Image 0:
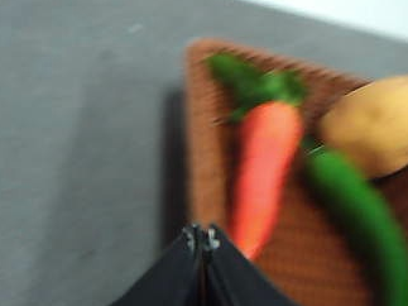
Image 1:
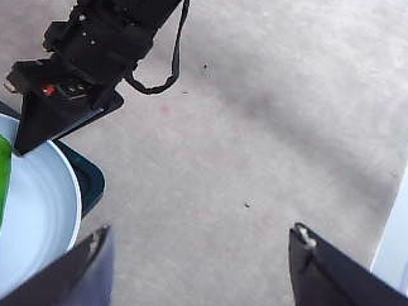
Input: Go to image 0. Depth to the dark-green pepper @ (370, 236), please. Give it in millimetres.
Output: 344
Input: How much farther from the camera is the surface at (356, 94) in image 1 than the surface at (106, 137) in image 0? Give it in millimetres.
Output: 286
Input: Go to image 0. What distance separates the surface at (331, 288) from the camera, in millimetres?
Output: 325
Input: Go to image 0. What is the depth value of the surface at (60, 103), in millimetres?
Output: 417
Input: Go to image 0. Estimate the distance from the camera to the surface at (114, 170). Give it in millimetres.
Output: 369
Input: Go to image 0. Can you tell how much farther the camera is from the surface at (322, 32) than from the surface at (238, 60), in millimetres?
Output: 328
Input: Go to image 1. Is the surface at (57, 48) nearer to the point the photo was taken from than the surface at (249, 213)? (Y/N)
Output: Y.
